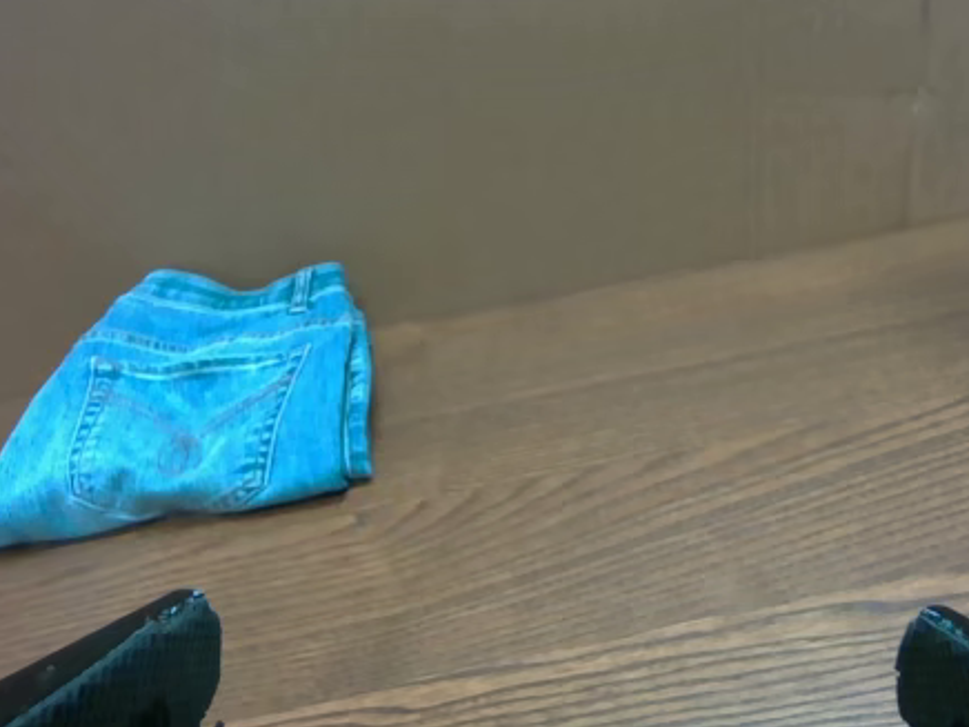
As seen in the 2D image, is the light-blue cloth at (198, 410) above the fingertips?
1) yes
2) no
1) yes

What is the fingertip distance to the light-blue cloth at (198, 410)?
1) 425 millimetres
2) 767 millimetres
1) 425 millimetres

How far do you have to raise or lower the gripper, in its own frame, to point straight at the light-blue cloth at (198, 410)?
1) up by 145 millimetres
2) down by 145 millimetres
2) down by 145 millimetres

